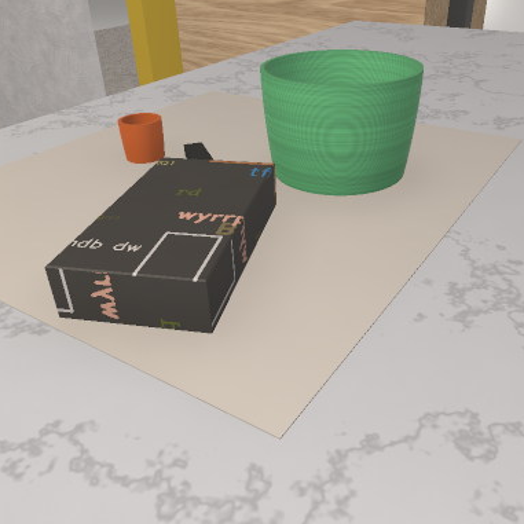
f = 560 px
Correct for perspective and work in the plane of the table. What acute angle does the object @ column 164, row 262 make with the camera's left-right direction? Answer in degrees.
77°
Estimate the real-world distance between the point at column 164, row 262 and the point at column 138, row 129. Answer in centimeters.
21 centimeters
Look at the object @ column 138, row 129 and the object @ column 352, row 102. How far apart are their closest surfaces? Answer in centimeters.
9 centimeters
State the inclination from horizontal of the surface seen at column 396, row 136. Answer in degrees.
84°
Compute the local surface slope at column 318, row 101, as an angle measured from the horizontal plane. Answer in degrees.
88°
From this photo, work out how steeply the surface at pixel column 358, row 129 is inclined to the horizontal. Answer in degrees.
86°
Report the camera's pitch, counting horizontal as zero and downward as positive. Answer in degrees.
31°
